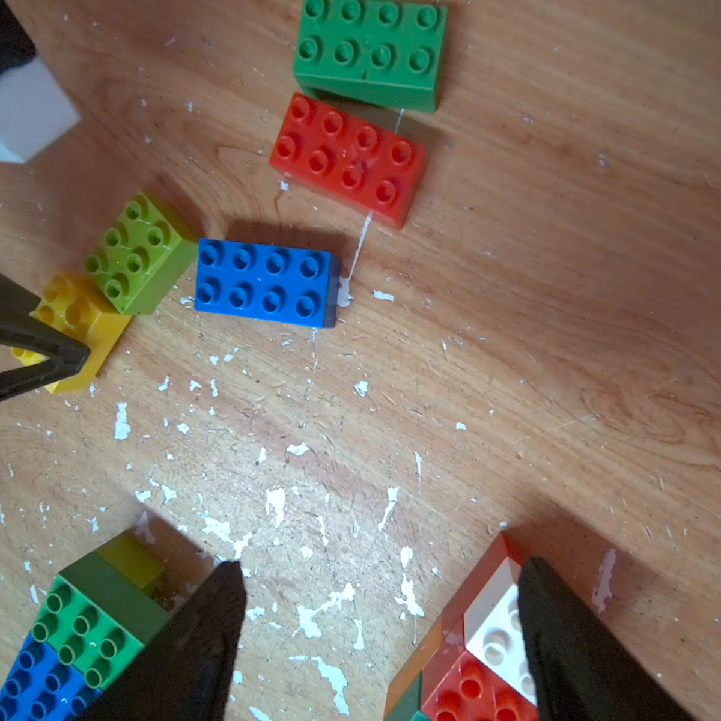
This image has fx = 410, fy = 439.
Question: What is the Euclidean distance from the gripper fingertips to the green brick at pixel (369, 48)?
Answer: Approximately 7.5 in.

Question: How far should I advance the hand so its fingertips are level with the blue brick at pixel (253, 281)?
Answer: Approximately 4.7 in.

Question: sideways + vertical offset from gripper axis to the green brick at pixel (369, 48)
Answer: Left by 0.3 in, up by 4.7 in.

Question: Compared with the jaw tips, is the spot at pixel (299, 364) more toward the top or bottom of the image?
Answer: Top.

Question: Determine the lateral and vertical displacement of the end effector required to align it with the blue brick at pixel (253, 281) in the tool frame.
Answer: Left by 2.5 in, up by 1.2 in.

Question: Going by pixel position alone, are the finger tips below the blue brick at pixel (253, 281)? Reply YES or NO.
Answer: YES.

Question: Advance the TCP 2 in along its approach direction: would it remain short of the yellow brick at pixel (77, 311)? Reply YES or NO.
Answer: YES.

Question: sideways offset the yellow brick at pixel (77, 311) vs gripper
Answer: Left by 6.1 in.

